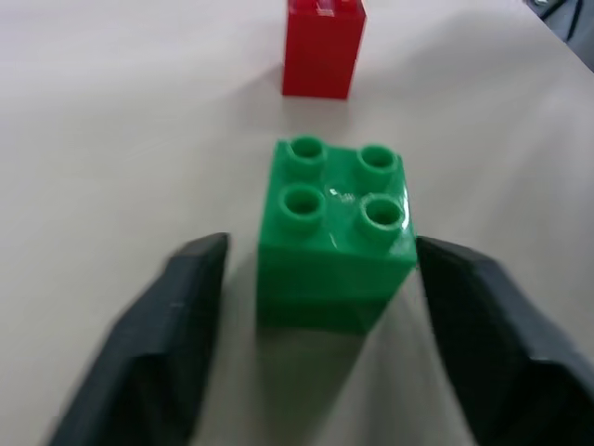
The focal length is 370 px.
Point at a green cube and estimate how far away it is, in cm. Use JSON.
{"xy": [337, 253], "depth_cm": 7.5}
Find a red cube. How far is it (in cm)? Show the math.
Location: (325, 28)
Edges: (286, 45), (357, 50)
Size in pixels = √((357 - 286)² + (50 - 45)²) = 71 px
True size ≈ 3.0 cm
Depth = focal length × true size / size in pixels = 370 × 3.0 / 71 = 15.6 cm
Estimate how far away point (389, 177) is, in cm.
8.6
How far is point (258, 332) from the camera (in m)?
0.097
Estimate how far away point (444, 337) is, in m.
0.088
